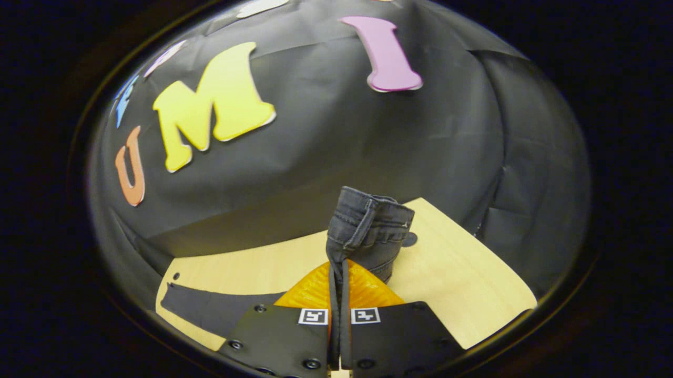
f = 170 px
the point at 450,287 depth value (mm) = 235
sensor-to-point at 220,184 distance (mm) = 426
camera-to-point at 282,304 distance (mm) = 73
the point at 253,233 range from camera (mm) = 530
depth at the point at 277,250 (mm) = 515
